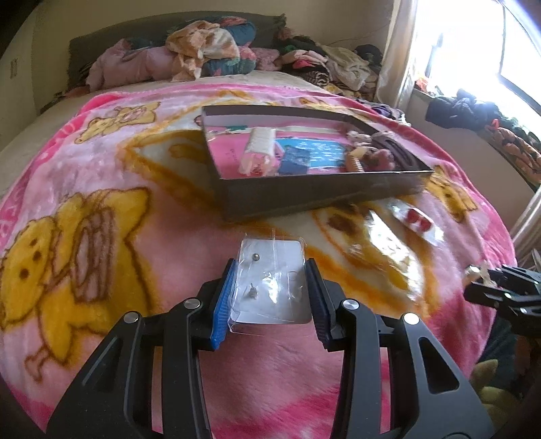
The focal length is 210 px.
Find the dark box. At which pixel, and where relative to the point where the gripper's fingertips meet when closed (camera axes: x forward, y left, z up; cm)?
[304, 194], offset (3.8, -2.9, 5.1)

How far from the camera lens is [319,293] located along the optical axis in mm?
87

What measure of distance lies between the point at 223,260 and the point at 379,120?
62.3cm

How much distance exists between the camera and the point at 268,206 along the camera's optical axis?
6.46 inches

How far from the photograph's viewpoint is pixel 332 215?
185mm

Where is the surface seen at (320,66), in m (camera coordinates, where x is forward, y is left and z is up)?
(1.321, -0.405, 1.194)

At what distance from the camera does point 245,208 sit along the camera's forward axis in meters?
0.16

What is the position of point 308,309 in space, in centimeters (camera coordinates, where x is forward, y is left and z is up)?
(9.6, -1.9, -4.8)

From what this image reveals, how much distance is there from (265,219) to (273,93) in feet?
1.75

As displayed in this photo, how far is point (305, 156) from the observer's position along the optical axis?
0.689ft

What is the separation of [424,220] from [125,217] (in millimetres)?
297

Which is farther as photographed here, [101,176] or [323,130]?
[323,130]

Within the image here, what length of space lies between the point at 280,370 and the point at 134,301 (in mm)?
99

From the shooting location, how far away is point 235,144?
268mm

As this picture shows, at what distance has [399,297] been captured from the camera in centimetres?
13.7

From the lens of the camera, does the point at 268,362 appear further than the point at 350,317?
Yes

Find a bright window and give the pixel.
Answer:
[473, 51]

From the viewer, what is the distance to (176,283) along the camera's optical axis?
0.396ft
